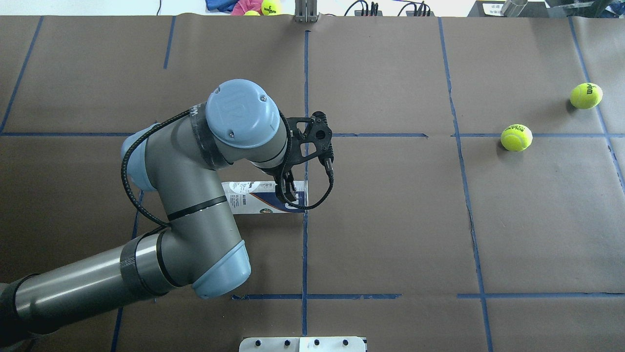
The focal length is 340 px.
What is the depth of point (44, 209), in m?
0.820
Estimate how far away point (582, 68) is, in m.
0.978
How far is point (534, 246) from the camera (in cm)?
79.9
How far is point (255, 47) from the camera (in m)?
0.995
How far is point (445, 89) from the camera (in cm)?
94.8
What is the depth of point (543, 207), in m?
0.829
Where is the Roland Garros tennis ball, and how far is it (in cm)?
(514, 137), 83.7 cm
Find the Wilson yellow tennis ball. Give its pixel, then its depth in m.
(584, 95), 0.890 m
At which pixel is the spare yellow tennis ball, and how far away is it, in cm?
(269, 7), 111.9 cm
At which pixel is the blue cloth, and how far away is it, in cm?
(213, 6), 117.7 cm
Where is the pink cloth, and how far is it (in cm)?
(242, 6), 116.0 cm
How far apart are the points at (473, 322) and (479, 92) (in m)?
0.596
